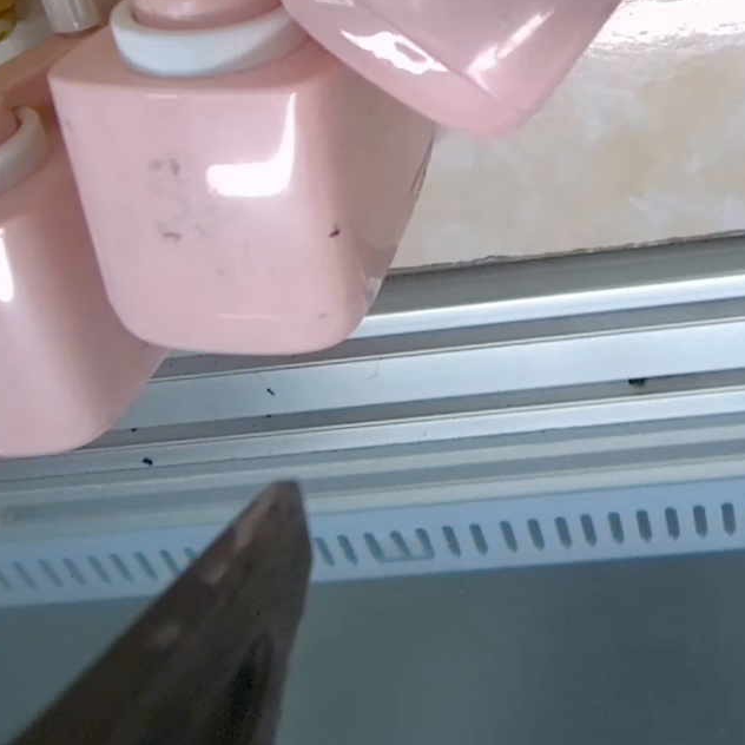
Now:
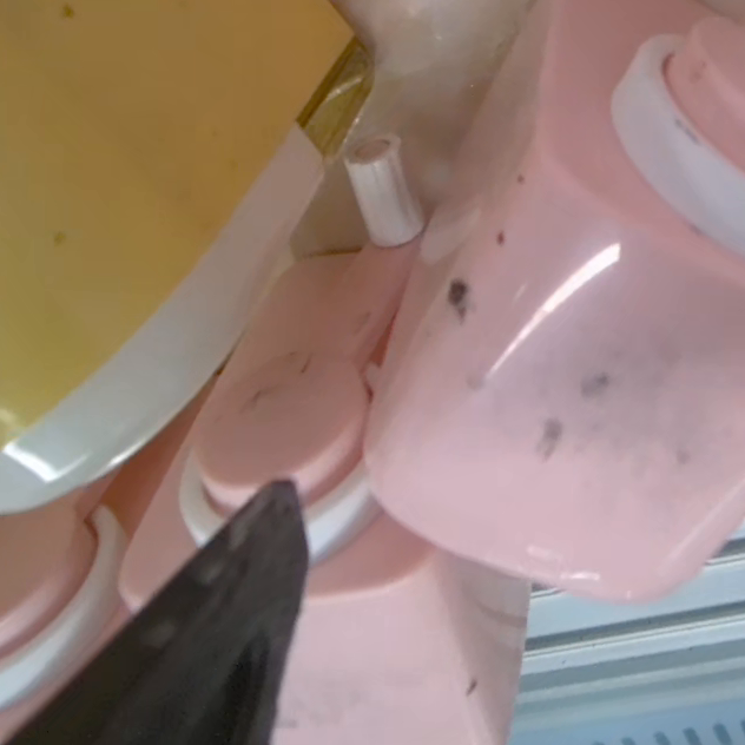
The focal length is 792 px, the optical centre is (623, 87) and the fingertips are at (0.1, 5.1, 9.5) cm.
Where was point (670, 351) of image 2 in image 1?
out of view
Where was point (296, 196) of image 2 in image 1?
out of view
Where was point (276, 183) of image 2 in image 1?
out of view
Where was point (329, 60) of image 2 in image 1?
out of view
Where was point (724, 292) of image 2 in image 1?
out of view
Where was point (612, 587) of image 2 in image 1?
[455, 79]
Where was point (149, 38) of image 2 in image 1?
out of view
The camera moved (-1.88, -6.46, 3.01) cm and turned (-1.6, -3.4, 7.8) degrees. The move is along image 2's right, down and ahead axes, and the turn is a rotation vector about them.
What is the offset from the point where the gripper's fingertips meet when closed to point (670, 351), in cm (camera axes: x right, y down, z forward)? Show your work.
Same point in image 1: out of view, so can't triangulate
Estimated depth ≈ 9.3 cm
Right of the camera ≈ 0.6 cm
Down from the camera ≈ 2.9 cm
From the fingertips = (right, down, depth) - fingertips = (0.6, 2.9, 9.3) - (0.1, 5.1, 9.5) = (0.5, -2.2, -0.2) cm
Between the fingers? no
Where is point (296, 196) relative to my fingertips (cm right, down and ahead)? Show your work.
Same point in image 1: out of view, so can't triangulate
Estimated depth ≈ 12.2 cm
Right of the camera = (x - centre x) × depth / focal length = (296 - 623) × 12.2 / 792 = -5.0 cm
Down from the camera = (y - centre y) × depth / focal length = (196 - 87) × 12.2 / 792 = 1.7 cm
From the fingertips = (right, down, depth) - fingertips = (-5.0, 1.7, 12.2) - (0.1, 5.1, 9.5) = (-5.1, -3.4, 2.7) cm
Between the fingers? no
